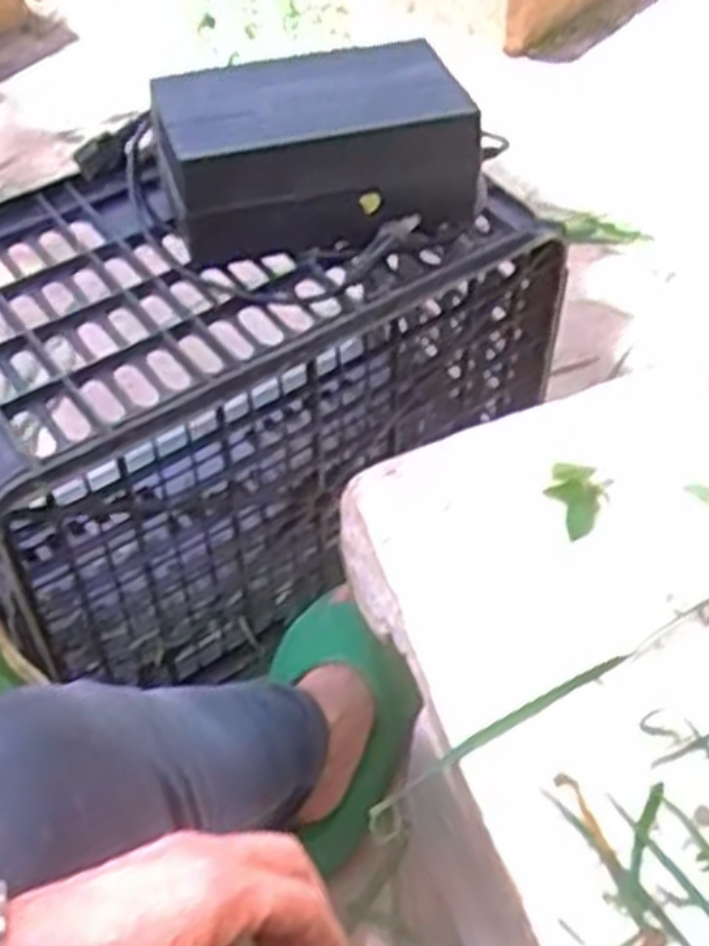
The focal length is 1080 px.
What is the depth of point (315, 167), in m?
0.726
